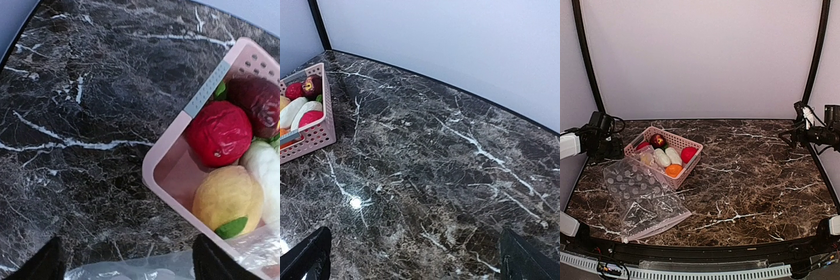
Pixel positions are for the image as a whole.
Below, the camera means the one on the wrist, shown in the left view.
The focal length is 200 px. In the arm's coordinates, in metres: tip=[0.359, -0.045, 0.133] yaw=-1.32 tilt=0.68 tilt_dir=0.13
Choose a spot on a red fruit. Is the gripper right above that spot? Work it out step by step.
Red fruit: at (217, 133)
Where the gripper would land: (117, 218)
Gap right in the picture ~ 0.089 m
Gap up in the picture ~ 0.078 m
Picture right, in the arm's axes = (cos(yaw), sin(yaw)) = (cos(-1.32), sin(-1.32)) = (0.248, -0.969)
Picture up, in the arm's axes = (-sin(yaw), cos(yaw)) = (0.969, 0.248)
Move = gap right * picture right + gap up * picture up = 0.089 * (0.248, -0.969) + 0.078 * (0.969, 0.248) = (0.098, -0.067) m
Target = tip + move = (0.359, -0.045) + (0.098, -0.067) = (0.457, -0.112) m
Distance to move = sqrt(0.098**2 + (-0.067)**2) = 0.119 m
Lined up (within 0.02 m)? 0.119 >= 0.02, so no
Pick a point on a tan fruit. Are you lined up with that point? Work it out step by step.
Tan fruit: at (227, 198)
Where the gripper would land: (117, 218)
Gap right in the picture ~ 0.092 m
Gap up in the picture ~ 0.019 m
Picture right, in the arm's axes = (cos(yaw), sin(yaw)) = (cos(-1.32), sin(-1.32)) = (0.248, -0.969)
Picture up, in the arm's axes = (-sin(yaw), cos(yaw)) = (0.969, 0.248)
Move = gap right * picture right + gap up * picture up = 0.092 * (0.248, -0.969) + 0.019 * (0.969, 0.248) = (0.041, -0.084) m
Target = tip + move = (0.359, -0.045) + (0.041, -0.084) = (0.400, -0.129) m
Distance to move = sqrt(0.041**2 + (-0.084)**2) = 0.093 m
Lined up (within 0.02 m)? 0.093 >= 0.02, so no
